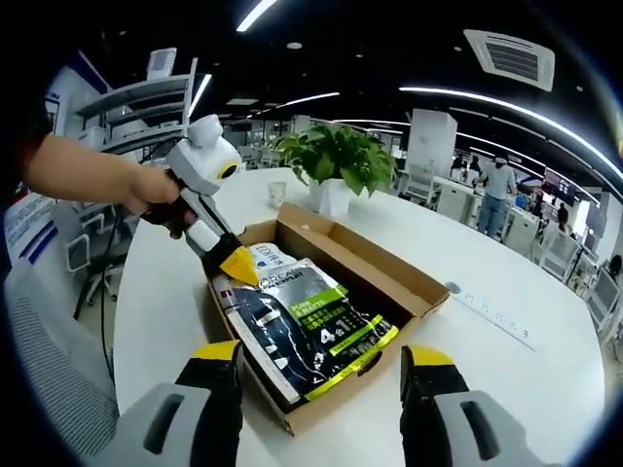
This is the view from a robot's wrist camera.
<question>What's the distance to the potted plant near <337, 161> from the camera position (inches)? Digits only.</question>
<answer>21.6</answer>
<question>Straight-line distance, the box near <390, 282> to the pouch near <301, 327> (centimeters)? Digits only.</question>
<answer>20.5</answer>
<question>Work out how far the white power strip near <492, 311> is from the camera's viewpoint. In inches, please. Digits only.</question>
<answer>11.8</answer>
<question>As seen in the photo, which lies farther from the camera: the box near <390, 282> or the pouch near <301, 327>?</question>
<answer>box</answer>
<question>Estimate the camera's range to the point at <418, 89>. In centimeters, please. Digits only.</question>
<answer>279.6</answer>
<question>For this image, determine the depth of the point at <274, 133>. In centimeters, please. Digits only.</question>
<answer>561.4</answer>
